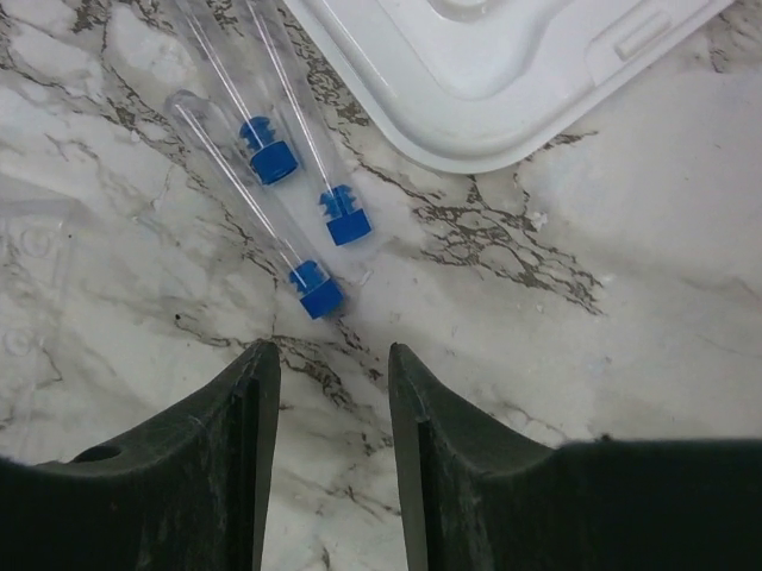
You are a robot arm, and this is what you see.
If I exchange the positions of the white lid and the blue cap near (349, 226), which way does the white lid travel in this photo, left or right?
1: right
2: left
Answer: 2
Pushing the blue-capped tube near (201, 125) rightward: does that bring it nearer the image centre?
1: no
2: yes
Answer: 2
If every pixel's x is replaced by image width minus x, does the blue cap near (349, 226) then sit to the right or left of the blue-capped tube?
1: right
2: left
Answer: 2
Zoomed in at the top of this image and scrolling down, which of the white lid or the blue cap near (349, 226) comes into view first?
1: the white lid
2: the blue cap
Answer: 1
